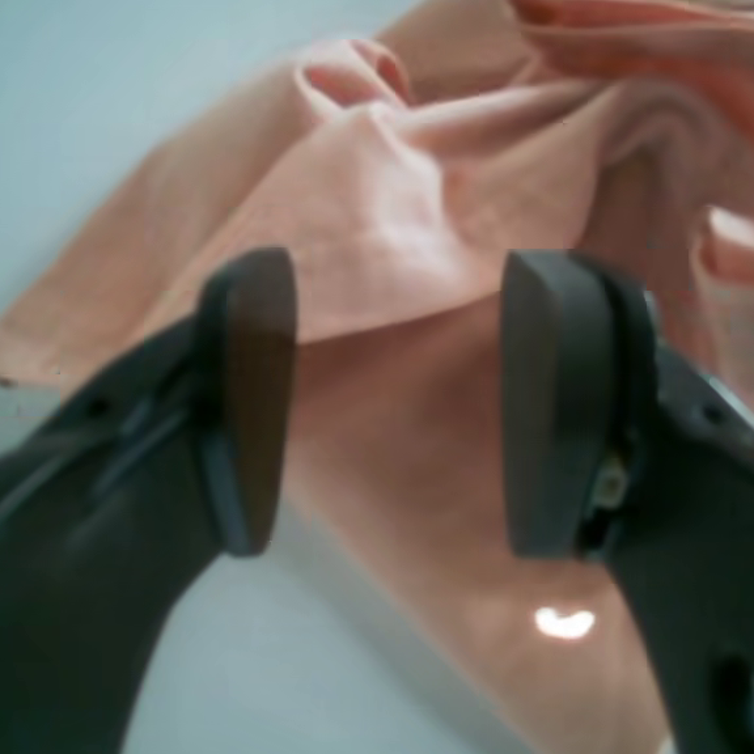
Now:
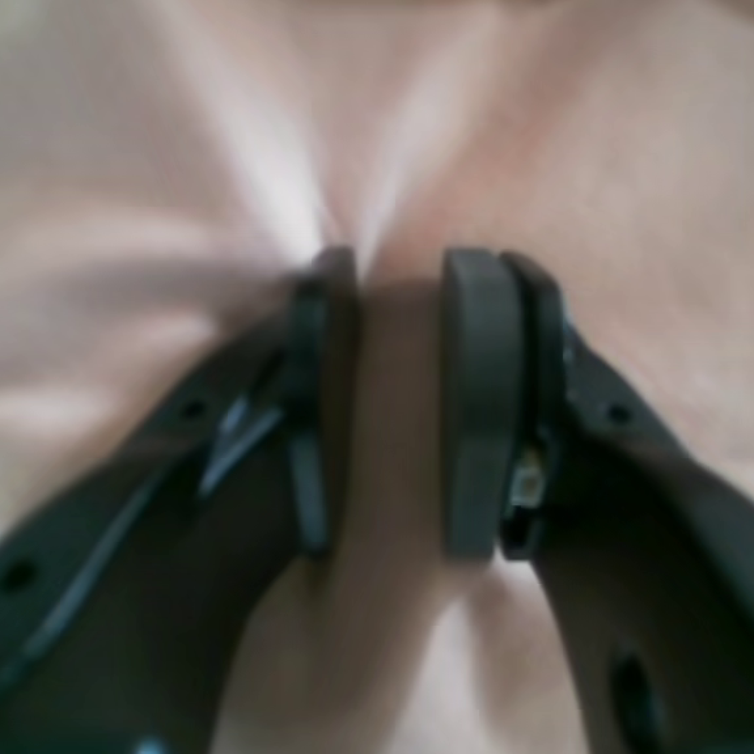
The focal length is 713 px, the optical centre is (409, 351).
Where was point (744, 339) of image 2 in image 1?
hidden
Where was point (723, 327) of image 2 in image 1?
hidden
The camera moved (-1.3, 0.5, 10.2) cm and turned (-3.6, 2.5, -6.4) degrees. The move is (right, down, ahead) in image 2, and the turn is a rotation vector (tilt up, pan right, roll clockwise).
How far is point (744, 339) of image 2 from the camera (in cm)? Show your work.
Same point in image 1: hidden, so can't triangulate
Depth by eye: about 11.8 cm
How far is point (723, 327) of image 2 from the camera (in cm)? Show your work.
Same point in image 1: hidden, so can't triangulate
Depth by eye: about 11.8 cm
